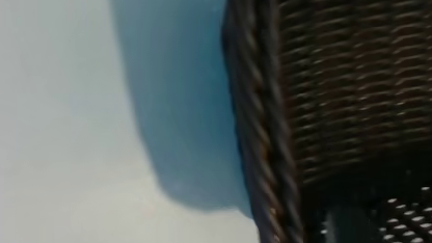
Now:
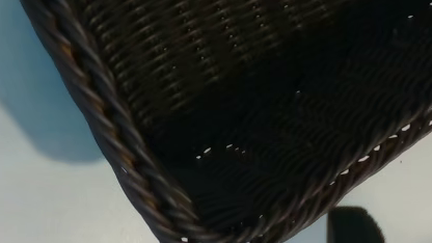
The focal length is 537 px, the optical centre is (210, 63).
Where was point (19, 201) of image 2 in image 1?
out of view
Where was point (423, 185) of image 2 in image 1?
out of view
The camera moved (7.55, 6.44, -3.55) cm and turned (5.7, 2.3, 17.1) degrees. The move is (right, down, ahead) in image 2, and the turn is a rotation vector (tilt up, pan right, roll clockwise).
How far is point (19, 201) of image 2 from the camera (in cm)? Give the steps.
In image 1: out of view, so can't triangulate
Depth: about 27.6 cm
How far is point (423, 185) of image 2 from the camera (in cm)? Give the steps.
In image 1: out of view, so can't triangulate
Depth: about 36.7 cm
